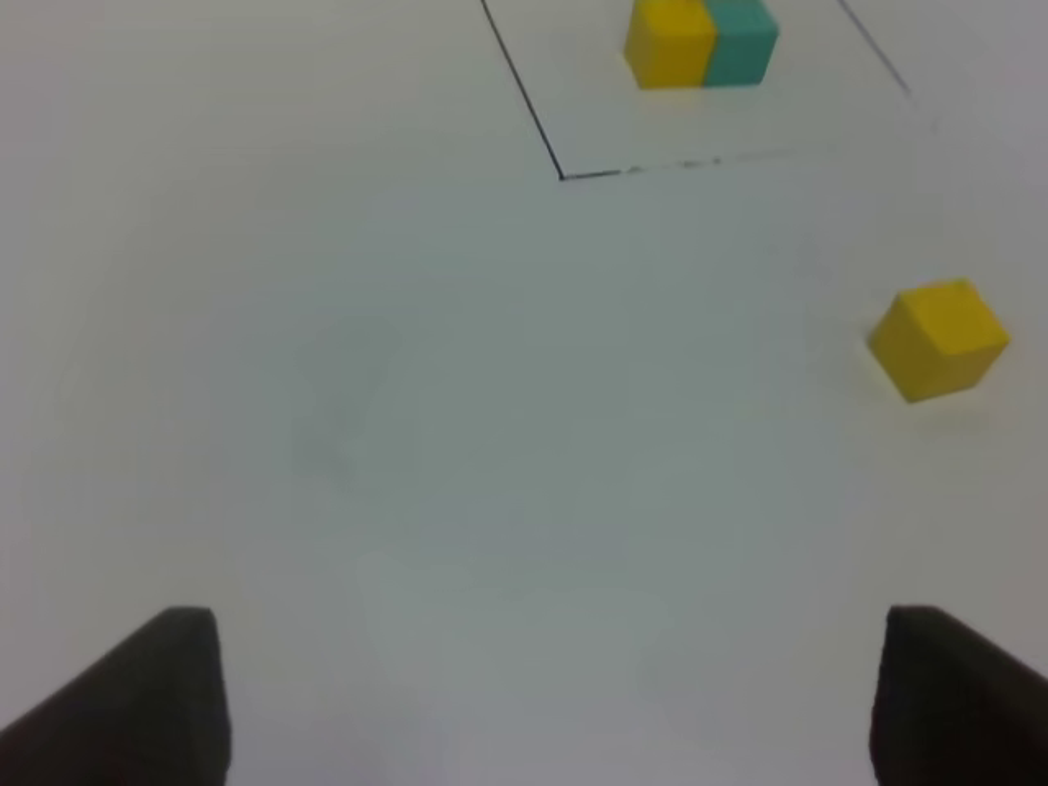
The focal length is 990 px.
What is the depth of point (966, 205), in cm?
54.9
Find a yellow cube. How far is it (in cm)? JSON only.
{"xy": [940, 336], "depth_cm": 43.8}
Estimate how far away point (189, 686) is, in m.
0.108
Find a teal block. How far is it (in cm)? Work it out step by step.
Position in the image: (747, 31)
Opposite edges: (716, 43), (775, 43)
Size in the image = 775 − 716 = 59 px
Actual size ≈ 3.5 cm
Depth = focal length × actual size / size in the image = 990 × 3.5 / 59 = 58.7 cm
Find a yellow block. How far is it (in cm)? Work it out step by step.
Position in the image: (672, 40)
Opposite edges: (626, 44), (714, 44)
Size in the image = 714 − 626 = 88 px
Actual size ≈ 5.3 cm
Depth = focal length × actual size / size in the image = 990 × 5.3 / 88 = 59.6 cm
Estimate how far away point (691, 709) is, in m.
0.370
